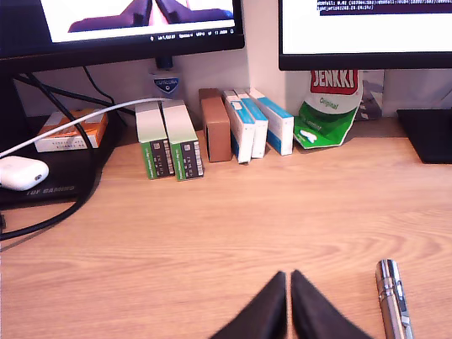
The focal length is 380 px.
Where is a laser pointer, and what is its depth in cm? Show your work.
Location: (394, 309)
Endpoints: (382, 311), (406, 306)
Size in the image = sqrt((406 - 382)^2 + (311 - 306)^2) = 25 px
Actual size ≈ 1.8 cm
Depth = focal length * actual size / size in the image = 380 * 1.8 / 25 = 27.4 cm
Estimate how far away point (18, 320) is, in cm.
27.8
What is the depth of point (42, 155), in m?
0.468
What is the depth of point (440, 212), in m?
0.386
